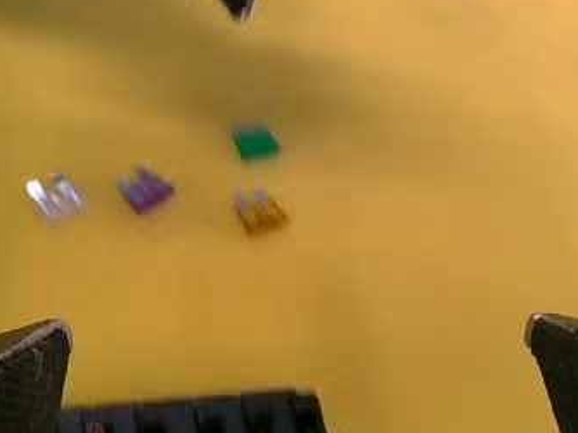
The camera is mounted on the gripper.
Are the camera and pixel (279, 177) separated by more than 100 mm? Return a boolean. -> True
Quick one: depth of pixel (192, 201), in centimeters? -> 26.5 cm.
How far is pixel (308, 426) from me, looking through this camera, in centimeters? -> 19.7 cm.
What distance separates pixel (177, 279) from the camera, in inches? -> 9.5 in.
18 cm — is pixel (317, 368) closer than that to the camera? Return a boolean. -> False
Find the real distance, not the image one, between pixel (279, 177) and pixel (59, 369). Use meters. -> 0.194 m.
